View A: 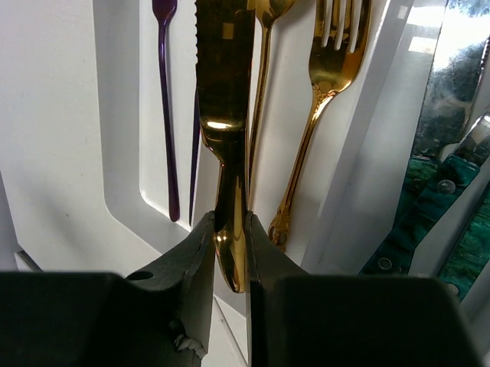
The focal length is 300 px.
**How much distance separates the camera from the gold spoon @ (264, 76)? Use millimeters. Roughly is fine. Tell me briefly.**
It's roughly 164 mm from the lens.

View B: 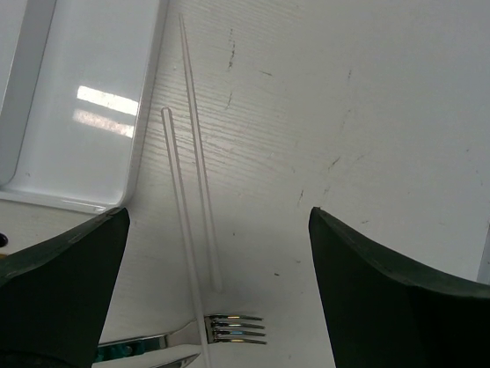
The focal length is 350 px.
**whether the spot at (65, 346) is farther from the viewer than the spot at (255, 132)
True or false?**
False.

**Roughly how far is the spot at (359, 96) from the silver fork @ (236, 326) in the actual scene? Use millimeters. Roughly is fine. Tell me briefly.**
Straight line: 228 mm.

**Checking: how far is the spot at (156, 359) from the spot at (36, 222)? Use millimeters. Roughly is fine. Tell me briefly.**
Estimated: 149 mm.

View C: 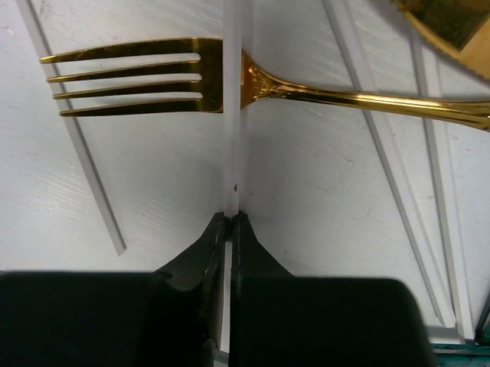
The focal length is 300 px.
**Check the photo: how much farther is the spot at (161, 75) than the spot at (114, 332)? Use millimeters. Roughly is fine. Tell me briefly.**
Estimated 82 mm.

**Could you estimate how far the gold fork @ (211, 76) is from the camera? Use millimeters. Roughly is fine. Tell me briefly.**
About 108 mm from the camera.

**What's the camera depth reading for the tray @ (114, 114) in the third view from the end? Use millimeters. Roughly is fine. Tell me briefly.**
The tray @ (114, 114) in the third view from the end sits about 235 mm away.

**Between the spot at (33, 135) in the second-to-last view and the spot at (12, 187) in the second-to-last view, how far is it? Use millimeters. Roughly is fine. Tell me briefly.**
I get 43 mm.

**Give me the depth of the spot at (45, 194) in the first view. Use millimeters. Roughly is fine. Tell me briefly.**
450 mm.

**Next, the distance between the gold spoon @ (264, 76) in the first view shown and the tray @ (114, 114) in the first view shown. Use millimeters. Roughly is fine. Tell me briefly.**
It comes to 134 mm.

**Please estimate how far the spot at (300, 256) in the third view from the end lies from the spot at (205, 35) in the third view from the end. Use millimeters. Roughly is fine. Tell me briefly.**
Straight line: 141 mm.

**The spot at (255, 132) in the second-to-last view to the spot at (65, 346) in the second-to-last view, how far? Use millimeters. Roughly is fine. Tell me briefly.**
Estimated: 226 mm.

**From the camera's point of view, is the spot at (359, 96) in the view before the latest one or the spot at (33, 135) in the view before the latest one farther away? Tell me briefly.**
The spot at (359, 96) in the view before the latest one is more distant.

